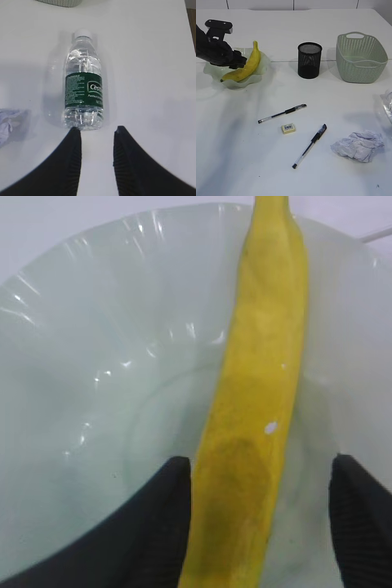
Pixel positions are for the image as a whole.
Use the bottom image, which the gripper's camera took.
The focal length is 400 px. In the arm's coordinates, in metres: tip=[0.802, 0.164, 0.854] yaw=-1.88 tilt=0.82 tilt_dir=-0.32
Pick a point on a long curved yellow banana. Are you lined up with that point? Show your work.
Long curved yellow banana: at (256, 385)
Where the gripper would land, going straight down: (258, 502)
Offset right in the image ~ -0.002 m
Offset up in the image ~ 0.049 m
Image right, in the arm's axes = (cos(yaw), sin(yaw)) = (cos(-1.88), sin(-1.88)) = (-0.304, -0.953)
Image up, in the arm's axes = (-sin(yaw), cos(yaw)) = (0.953, -0.304)
Move = offset right * image right + offset up * image up = -0.002 * (-0.304, -0.953) + 0.049 * (0.953, -0.304) = (0.047, -0.013) m
New position = tip + move = (0.802, 0.164) + (0.047, -0.013) = (0.849, 0.151) m
Length of the move = sqrt(0.047**2 + (-0.013)**2) = 0.049 m
Lined up (within 0.02 m)? 0.049 >= 0.02, so no
